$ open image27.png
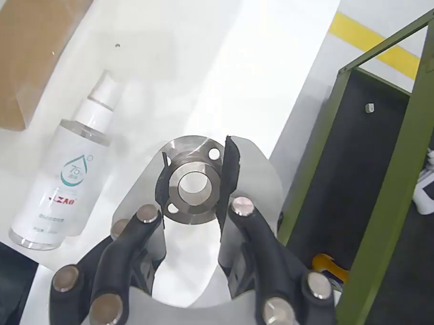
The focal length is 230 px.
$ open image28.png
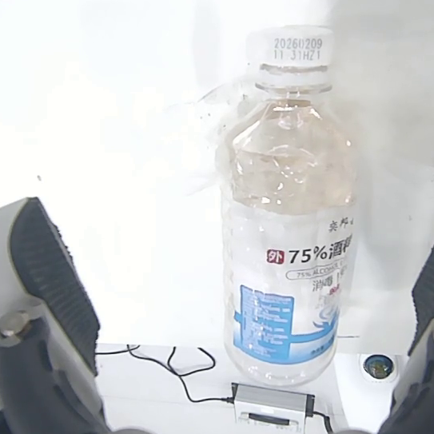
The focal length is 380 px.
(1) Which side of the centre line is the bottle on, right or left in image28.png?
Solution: Right.
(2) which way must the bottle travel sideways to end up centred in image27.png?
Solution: Right.
